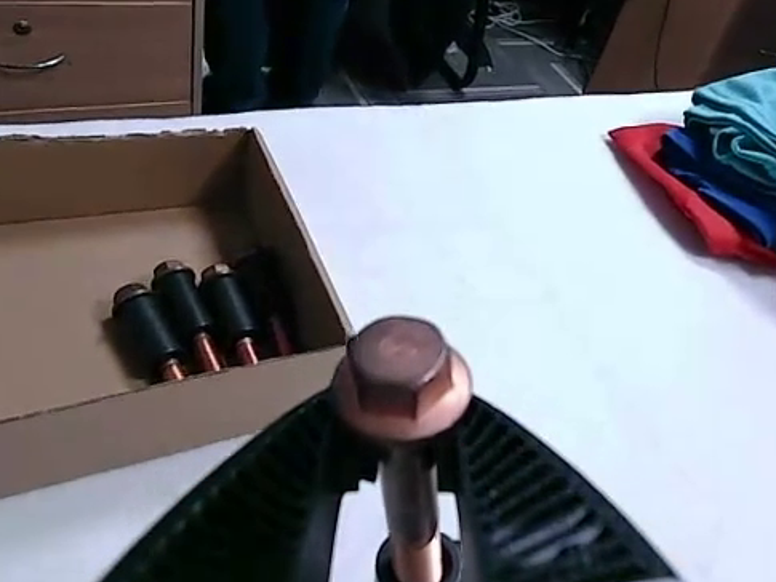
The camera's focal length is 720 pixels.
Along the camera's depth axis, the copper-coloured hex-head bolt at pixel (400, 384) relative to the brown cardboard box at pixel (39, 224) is closer.
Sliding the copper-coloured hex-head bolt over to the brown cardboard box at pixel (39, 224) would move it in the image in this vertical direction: up.
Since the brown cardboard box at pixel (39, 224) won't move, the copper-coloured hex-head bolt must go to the left in the image to meet it.
